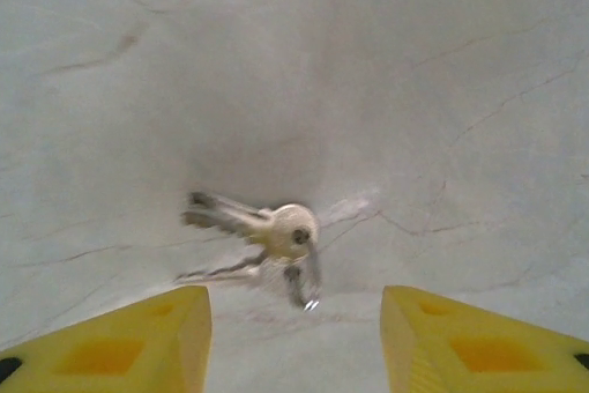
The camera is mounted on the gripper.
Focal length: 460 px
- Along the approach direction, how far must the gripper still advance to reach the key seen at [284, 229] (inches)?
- 1.7 inches.
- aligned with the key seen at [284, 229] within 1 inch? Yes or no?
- Yes.
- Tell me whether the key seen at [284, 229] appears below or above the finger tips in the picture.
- Above.
